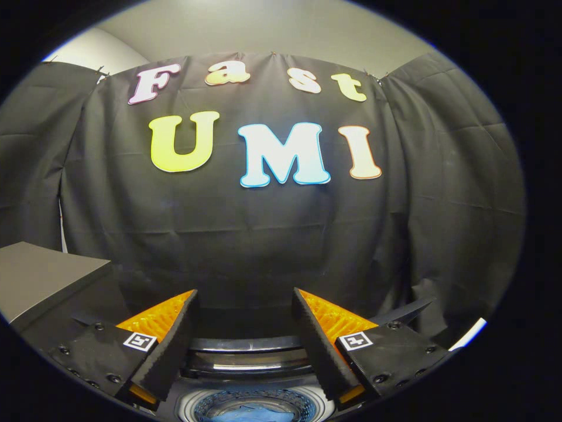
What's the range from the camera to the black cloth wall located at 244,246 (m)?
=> 0.714 metres
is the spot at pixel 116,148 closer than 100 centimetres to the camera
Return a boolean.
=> True
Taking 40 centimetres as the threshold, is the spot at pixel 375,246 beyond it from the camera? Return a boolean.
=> True
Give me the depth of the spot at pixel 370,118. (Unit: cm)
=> 82.8 centimetres
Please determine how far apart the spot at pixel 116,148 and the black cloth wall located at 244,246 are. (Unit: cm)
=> 75.6 centimetres
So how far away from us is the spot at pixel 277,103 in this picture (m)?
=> 0.742 metres
